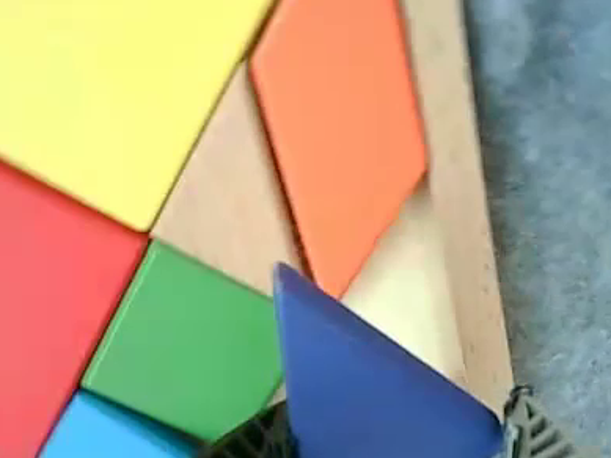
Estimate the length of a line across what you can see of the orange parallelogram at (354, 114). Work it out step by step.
True span ≈ 2.6 cm
Edges: (266, 131), (418, 103)
Apparent span = √((418 − 266)² + (131 − 103)²) = 155 px
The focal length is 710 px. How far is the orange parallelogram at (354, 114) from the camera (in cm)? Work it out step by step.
Distance from the camera = focal length × true span / apparent span = 710 × 2.6 / 155 = 11.9 cm
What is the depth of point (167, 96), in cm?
11.7
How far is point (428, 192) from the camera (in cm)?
13.4
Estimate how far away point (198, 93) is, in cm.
11.7
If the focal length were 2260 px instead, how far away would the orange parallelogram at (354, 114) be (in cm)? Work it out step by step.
Distance from the camera = focal length × true span / apparent span = 2260 × 2.6 / 155 = 37.9 cm
